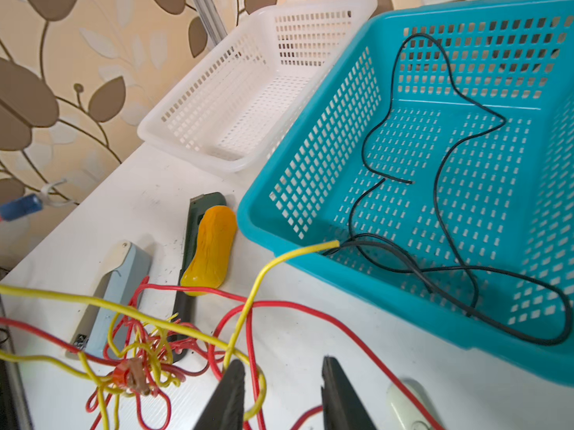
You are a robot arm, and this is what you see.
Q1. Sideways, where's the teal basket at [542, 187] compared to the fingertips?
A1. 25.5 cm right, more or less.

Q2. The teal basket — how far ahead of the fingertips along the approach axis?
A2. 17.8 cm forward.

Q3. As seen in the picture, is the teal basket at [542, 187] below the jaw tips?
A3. No.

